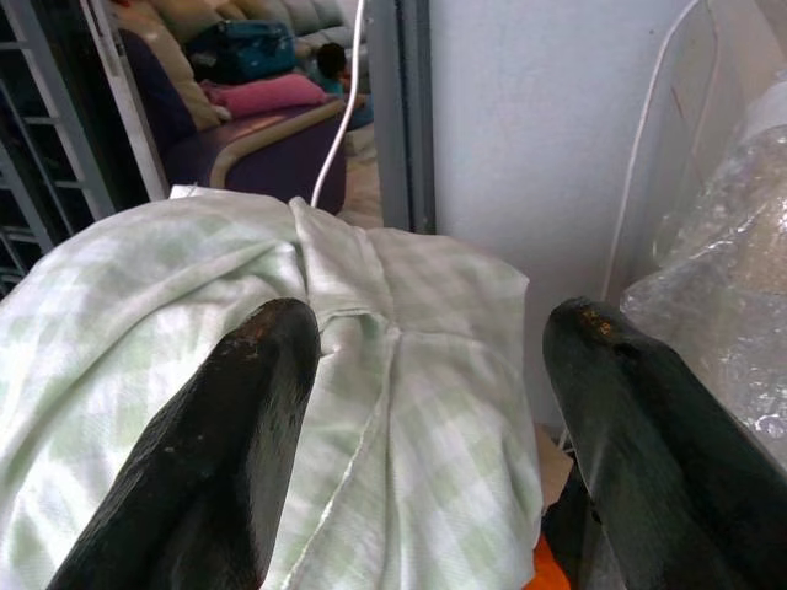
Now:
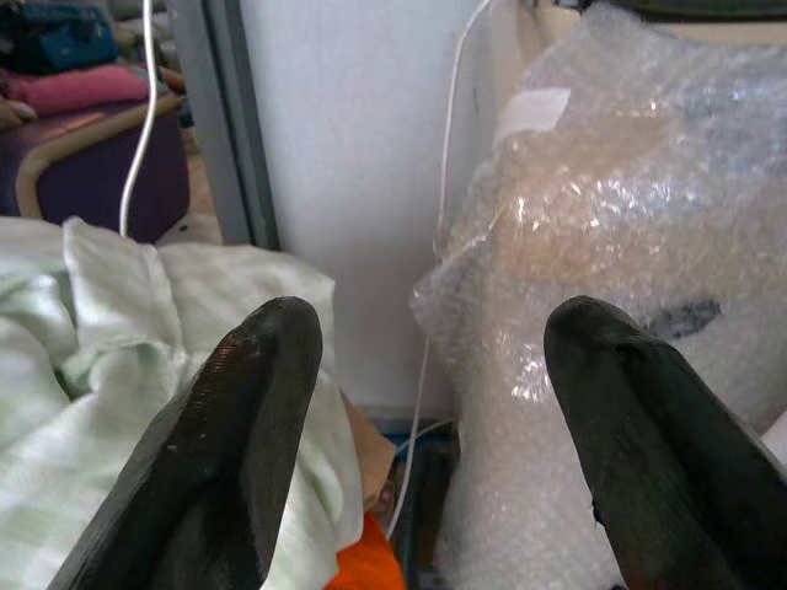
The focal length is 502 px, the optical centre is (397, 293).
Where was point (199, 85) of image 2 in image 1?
[383, 86]
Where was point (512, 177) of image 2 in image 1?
[777, 175]
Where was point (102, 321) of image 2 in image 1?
[332, 289]
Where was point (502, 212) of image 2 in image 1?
[758, 213]
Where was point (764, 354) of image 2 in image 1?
out of view
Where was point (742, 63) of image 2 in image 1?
out of view
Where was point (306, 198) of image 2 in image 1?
[469, 200]
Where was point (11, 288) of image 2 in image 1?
[260, 252]
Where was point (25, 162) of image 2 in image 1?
[219, 157]
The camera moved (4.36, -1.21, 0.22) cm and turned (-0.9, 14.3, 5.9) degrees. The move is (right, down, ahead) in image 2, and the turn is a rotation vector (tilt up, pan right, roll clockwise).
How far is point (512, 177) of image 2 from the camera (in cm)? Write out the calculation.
Match in image 1: (777, 175)
Lens distortion: small
Corrected for the turn = (777, 175) rotated by (0.9, -14.3, -5.9) degrees = (598, 155)
Disparity in x = 598 - 512 = 86 px
Pixels from centre = 598 - 397 = 201 px
Depth = (focal length * move right - pixels from centre * move ahead) / disparity = (502 * 4.36 - 201 * 0.22) / 86 = (2188.72 - 44.22) / 86 = 2144.5 / 86 = 24.9 cm
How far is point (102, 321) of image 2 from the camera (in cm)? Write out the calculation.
Match in image 1: (332, 289)
Lens distortion: small
Corrected for the turn = (332, 289) rotated by (0.9, -14.3, -5.9) degrees = (197, 294)
Disparity in x = 197 - 102 = 95 px
Pixels from centre = 197 - 397 = -200 px
Depth = (focal length * move right - pixels from centre * move ahead) / disparity = (502 * 4.36 - (-200) * 0.22) / 95 = (2188.72 - (-44)) / 95 = 2232.72 / 95 = 23.5 cm
